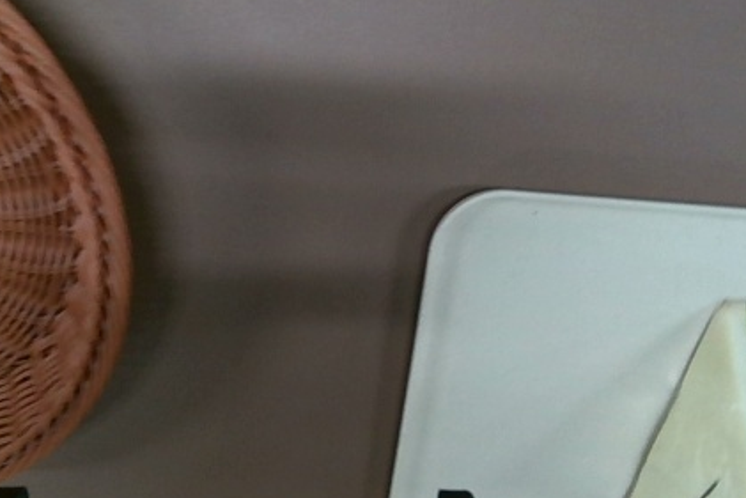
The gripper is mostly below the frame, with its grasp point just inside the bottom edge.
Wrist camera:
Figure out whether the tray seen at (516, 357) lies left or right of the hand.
Right
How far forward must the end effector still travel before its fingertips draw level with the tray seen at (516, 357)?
0.216 m
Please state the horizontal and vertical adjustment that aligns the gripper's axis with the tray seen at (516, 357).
0.139 m right, 0.028 m down
